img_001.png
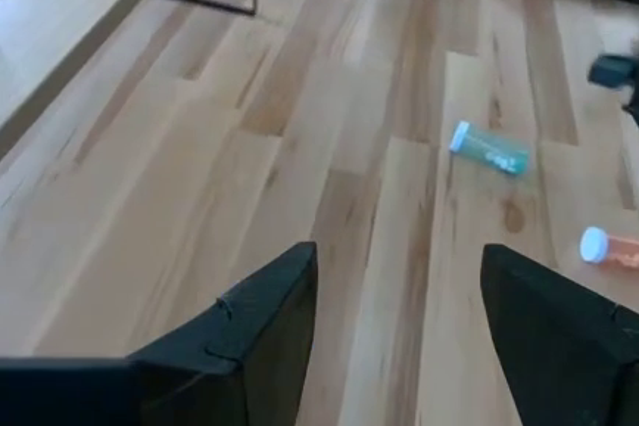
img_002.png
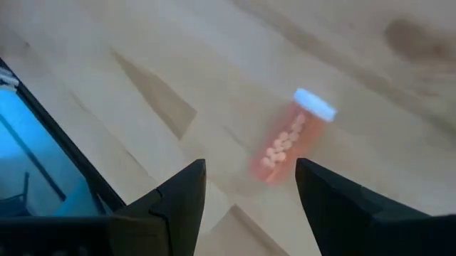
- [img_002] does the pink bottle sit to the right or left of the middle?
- right
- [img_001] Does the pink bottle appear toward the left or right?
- right
